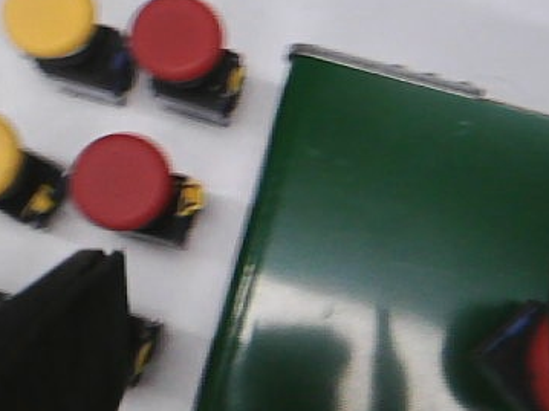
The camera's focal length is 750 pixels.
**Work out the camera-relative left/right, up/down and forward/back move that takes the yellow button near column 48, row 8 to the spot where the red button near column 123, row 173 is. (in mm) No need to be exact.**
34mm to the right, 64mm down, 18mm back

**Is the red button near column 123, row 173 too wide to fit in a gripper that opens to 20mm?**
yes

